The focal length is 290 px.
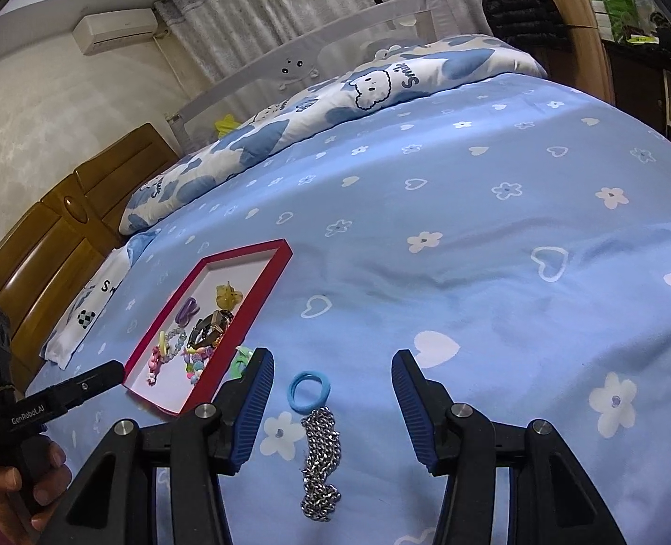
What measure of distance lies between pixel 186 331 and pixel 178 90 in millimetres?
2455

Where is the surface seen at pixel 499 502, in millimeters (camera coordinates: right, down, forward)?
(92, 126, 103)

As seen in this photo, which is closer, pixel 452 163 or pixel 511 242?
pixel 511 242

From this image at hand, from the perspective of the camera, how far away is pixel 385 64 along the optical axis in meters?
0.90

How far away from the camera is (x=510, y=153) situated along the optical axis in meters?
0.37

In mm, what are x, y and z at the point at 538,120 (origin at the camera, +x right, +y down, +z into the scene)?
(396, -298, 403)

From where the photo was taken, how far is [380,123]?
2.449ft

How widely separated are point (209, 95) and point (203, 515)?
1.99 metres

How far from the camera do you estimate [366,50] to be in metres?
1.21

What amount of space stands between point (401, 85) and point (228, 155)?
716 mm

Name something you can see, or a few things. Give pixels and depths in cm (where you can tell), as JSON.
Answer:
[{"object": "red-rimmed tray", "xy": [272, 268], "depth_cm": 38.7}, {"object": "blue hair tie", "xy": [309, 390]}, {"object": "silver chain", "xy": [321, 466]}]

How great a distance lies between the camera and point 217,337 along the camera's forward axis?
1.097 ft

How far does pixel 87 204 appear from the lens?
1064 millimetres

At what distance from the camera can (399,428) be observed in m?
0.17

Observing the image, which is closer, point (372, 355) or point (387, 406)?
point (387, 406)

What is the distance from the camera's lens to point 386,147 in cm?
58.1

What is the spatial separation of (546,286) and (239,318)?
319 millimetres

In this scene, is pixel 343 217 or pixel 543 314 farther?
pixel 343 217
